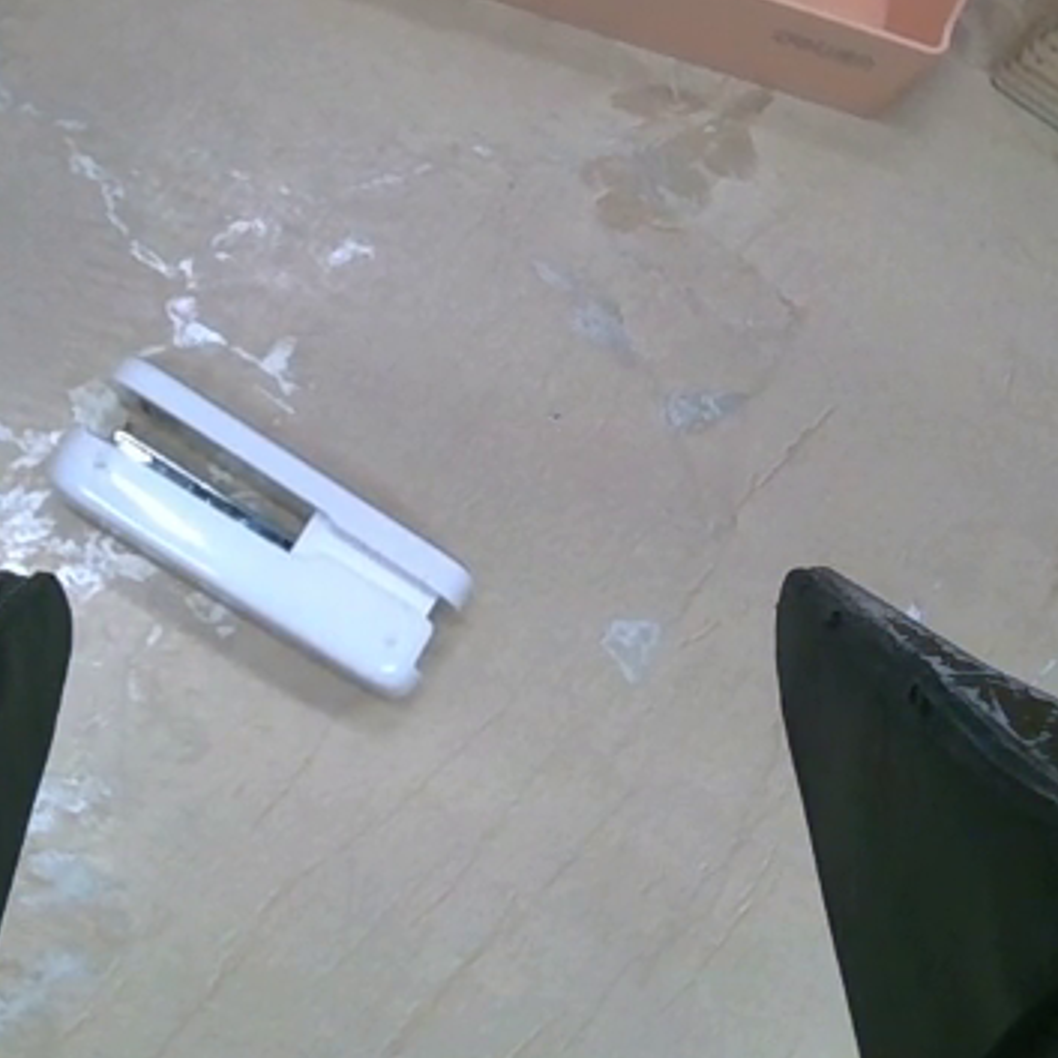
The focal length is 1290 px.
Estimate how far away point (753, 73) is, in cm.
39.9
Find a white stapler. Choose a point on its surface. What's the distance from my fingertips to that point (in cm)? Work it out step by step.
Where the fingertips would meet: pixel (416, 603), depth ~ 14.8 cm
White stapler: pixel (187, 484), depth ~ 31.2 cm
Forward = object depth - fingertip depth = 31.2 - 14.8 = 16.4 cm
Right of the fingertips ~ -6.4 cm
Down from the fingertips ~ -0.1 cm
Total distance = sqrt(forward**2 + right**2 + down**2) = sqrt(16.4**2 + (-6.4)**2 + (-0.1)**2) = 17.6 cm
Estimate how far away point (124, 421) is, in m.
0.318
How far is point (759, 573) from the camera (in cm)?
36.3
